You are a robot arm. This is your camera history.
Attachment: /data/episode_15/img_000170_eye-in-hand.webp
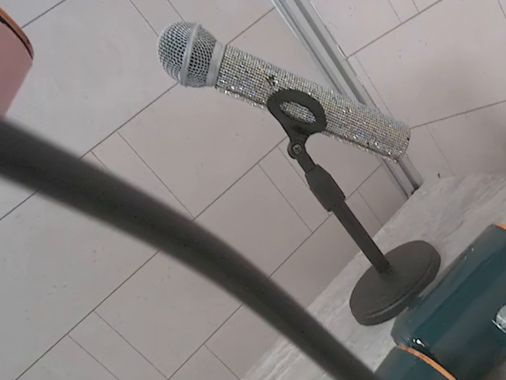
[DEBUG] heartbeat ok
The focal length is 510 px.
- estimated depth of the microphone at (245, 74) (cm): 50.5
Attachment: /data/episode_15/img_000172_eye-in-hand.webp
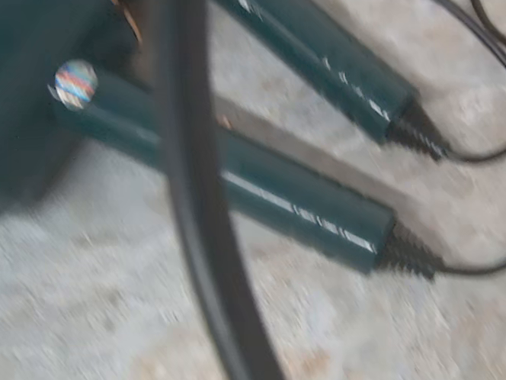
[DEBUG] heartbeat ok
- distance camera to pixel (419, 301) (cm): 23.5
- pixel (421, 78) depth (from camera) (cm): 29.0
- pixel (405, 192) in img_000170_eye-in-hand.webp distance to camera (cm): 82.1
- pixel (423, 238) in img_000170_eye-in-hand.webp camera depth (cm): 60.0
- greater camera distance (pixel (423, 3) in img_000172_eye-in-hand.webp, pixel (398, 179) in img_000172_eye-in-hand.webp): pixel (423, 3) in img_000172_eye-in-hand.webp
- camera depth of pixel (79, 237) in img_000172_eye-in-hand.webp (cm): 30.3
